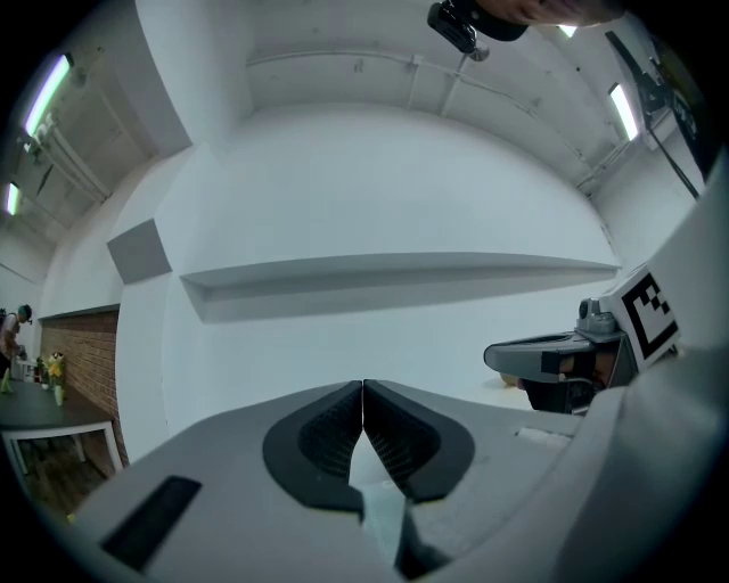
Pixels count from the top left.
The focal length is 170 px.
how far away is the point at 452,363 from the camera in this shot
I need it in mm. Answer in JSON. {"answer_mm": 600}
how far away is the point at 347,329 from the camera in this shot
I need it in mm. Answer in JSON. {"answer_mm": 606}
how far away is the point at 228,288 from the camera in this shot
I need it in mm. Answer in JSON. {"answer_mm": 601}
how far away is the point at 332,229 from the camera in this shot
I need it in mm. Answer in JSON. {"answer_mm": 550}
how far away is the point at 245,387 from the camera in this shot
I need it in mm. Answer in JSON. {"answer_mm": 503}
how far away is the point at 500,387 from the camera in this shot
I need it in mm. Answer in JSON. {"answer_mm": 349}
